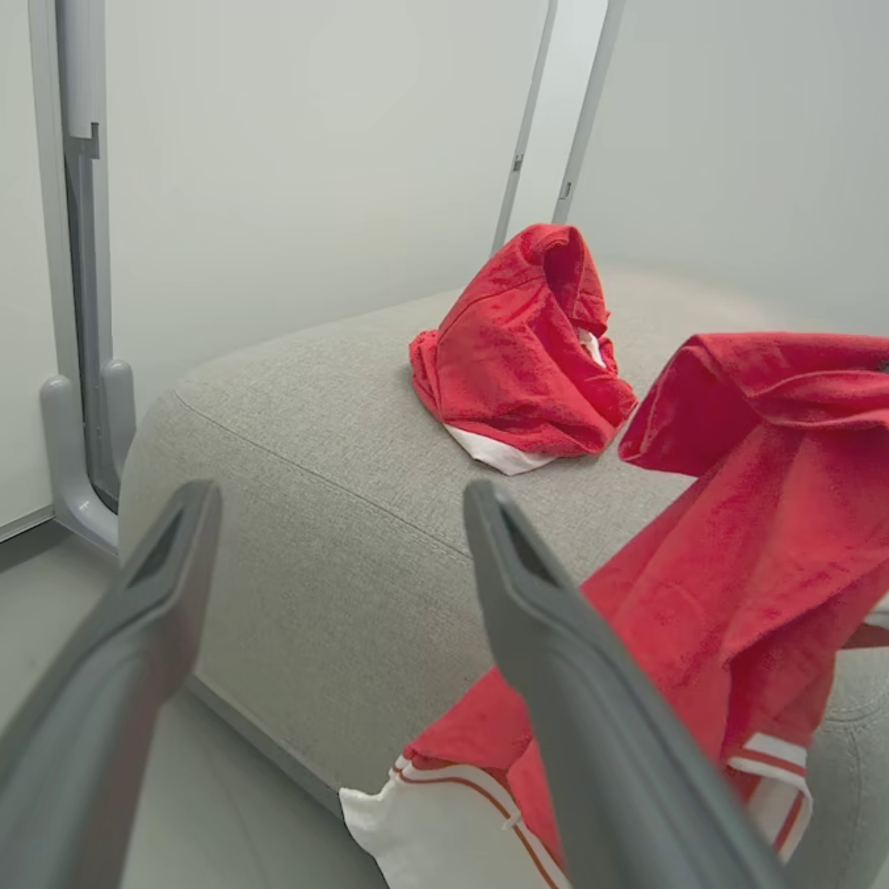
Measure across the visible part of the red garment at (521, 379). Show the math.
Physical span ≈ 13.0 cm
Edge pixels: (485, 264), (545, 454)
Apparent span = √((545 - 485)² + (454 - 264)²) = 199 px
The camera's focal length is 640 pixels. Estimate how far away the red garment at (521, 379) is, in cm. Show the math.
Depth = focal length · physical span / apparent span = 640 · 13.0 / 199 = 41.8 cm
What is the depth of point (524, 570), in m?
0.082
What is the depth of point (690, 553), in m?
0.198
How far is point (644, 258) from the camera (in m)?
1.327
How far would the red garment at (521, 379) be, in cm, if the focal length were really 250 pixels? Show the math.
Depth = focal length · physical span / apparent span = 250 · 13.0 / 199 = 16.3 cm
